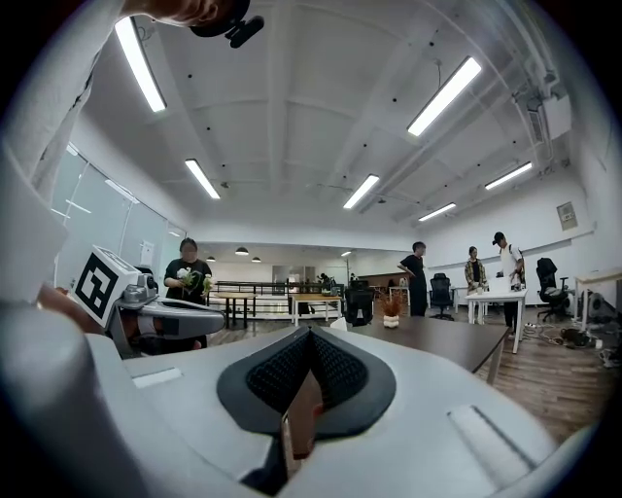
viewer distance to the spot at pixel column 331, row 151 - 2.7 m
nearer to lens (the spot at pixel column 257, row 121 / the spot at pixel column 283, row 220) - the spot at pixel column 257, row 121
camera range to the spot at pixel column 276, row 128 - 2.1 m
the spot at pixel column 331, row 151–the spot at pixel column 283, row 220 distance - 2.2 m
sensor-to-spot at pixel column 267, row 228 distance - 3.9 m
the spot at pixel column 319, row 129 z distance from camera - 2.2 m
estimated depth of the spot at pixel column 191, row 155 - 2.3 m
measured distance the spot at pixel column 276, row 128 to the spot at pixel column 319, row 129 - 0.8 m
